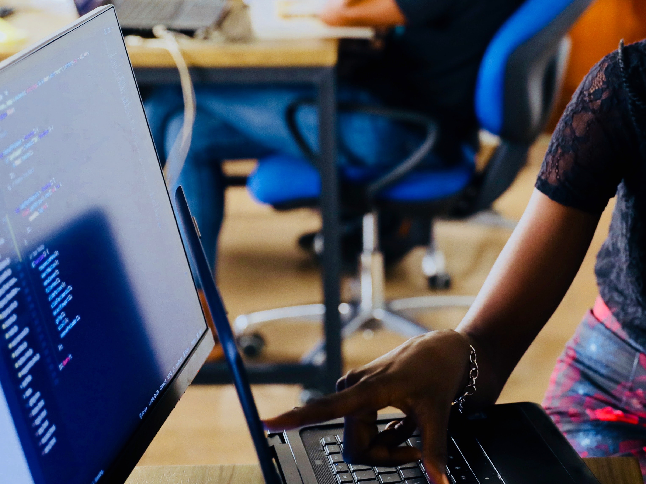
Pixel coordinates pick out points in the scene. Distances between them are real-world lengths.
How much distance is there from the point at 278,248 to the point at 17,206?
2.45 m

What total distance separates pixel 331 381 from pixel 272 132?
1.68 feet

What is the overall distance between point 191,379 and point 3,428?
0.93ft

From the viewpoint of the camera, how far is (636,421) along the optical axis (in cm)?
127

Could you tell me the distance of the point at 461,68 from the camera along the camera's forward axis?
237 cm

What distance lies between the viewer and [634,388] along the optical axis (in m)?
1.28

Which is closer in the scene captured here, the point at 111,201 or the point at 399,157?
the point at 111,201

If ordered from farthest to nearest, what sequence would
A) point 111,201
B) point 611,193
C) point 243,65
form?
point 243,65 → point 611,193 → point 111,201

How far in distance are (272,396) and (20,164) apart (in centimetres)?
178

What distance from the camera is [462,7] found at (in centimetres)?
234

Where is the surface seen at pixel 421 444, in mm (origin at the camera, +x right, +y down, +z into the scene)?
(78, 160, 958)

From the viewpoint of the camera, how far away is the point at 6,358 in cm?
71

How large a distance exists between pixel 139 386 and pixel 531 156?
9.50ft

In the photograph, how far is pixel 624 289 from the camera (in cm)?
129

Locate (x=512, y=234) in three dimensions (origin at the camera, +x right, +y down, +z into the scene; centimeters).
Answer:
(20, -1, 129)

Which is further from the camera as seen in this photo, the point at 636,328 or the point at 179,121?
the point at 179,121

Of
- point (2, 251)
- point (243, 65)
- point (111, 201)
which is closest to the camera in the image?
point (2, 251)

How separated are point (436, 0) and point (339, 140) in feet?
1.09

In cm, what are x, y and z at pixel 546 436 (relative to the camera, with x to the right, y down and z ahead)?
(18, 16, 98)

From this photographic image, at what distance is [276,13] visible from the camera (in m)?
2.33

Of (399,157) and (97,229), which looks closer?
(97,229)

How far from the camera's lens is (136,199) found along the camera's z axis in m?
0.90

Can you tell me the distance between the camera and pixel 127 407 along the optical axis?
86 centimetres
